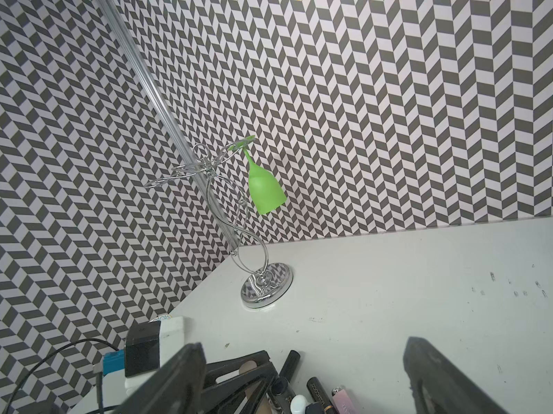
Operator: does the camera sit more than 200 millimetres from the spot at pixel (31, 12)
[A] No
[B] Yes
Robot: [B]
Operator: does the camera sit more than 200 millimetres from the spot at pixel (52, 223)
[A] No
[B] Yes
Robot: [B]
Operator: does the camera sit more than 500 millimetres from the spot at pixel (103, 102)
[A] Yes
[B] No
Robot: [A]
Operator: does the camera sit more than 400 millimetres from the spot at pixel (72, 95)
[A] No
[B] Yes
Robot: [B]
